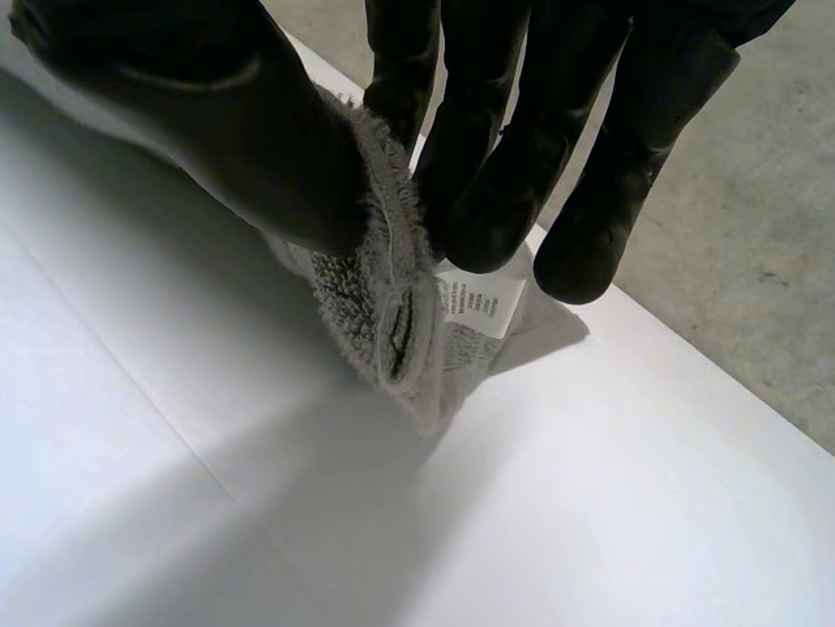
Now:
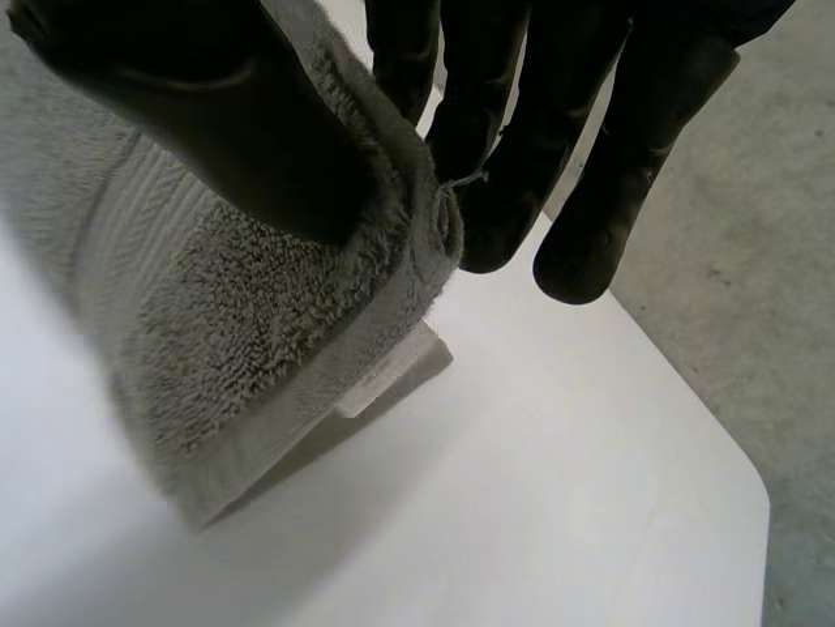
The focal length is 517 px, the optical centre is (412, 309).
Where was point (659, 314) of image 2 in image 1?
[714, 330]
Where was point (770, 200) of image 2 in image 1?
[812, 189]
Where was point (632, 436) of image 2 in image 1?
[736, 470]
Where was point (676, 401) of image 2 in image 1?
[762, 422]
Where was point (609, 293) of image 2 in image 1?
[655, 317]
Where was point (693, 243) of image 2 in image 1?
[736, 249]
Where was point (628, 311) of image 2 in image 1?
[680, 334]
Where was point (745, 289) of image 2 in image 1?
[806, 286]
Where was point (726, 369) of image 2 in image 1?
[803, 377]
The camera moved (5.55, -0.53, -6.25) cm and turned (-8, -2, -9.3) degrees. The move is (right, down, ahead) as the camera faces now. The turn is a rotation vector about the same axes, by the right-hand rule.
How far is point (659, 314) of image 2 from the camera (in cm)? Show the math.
Same point in image 1: (714, 330)
Lens distortion: small
Corrected for the turn = (714, 330) rotated by (8, 2, 9.3) degrees = (736, 309)
Parallax in x = 736 − 659 = 77 px
Pixels from centre = 736 − 412 = 324 px
Depth = (focal length × move right − pixels from centre × move ahead) / parallax = (517 × 5.55 − 324 × (-6.25)) / 77 = (2869.35 − (-2025)) / 77 = 4894.35 / 77 = 63.6 cm
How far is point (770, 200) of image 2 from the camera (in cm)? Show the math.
Same point in image 1: (812, 189)
Lens distortion: small
Corrected for the turn = (812, 189) rotated by (8, 2, 9.3) degrees = (878, 179)
Parallax in x = 878 − 770 = 108 px
Pixels from centre = 878 − 412 = 466 px
Depth = (focal length × move right − pixels from centre × move ahead) / parallax = (517 × 5.55 − 466 × (-6.25)) / 108 = (2869.35 − (-2912.5)) / 108 = 5781.85 / 108 = 53.5 cm
